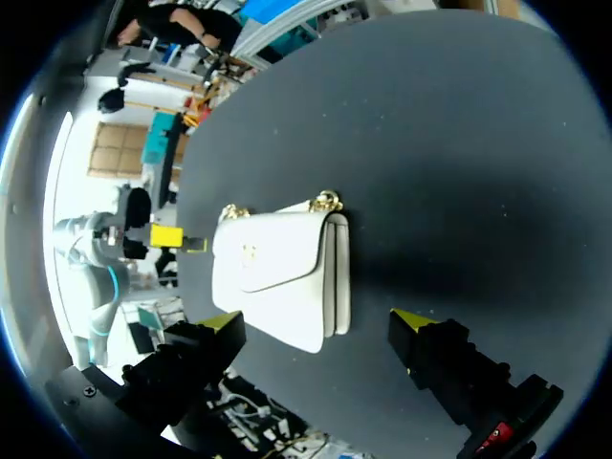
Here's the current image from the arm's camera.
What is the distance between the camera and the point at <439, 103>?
It's about 143mm away.
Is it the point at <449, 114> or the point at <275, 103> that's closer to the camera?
The point at <449, 114>, it seems.
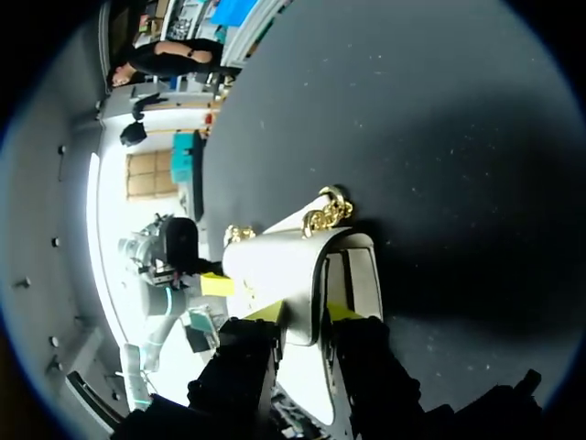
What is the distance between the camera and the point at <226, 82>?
It's about 1434mm away.
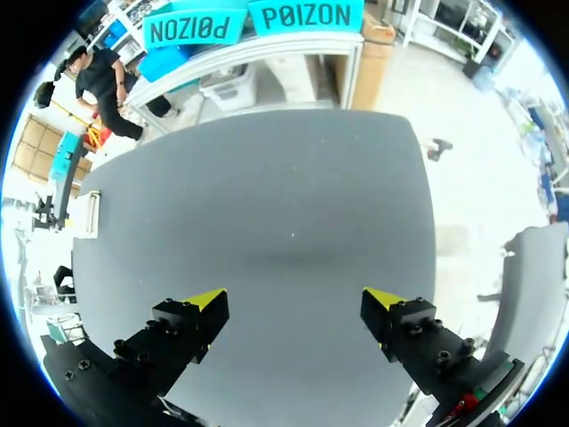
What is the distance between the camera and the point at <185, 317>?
It's about 68mm away.
